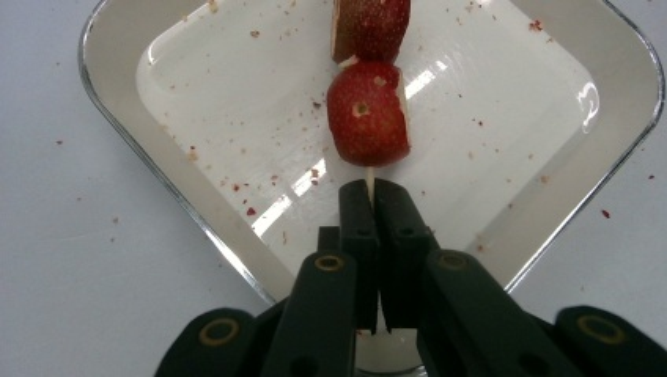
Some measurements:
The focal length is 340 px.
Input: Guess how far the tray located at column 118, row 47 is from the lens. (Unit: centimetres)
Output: Somewhere near 11.3 centimetres.
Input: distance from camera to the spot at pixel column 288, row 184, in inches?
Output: Looks like 4.5 inches.
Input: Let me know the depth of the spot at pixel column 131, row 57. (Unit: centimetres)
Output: That's 11.8 centimetres.
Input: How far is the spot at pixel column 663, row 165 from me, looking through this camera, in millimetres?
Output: That's 126 millimetres.
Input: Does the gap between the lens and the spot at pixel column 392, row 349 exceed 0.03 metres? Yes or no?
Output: yes
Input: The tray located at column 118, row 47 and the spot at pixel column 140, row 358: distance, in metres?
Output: 0.100 metres
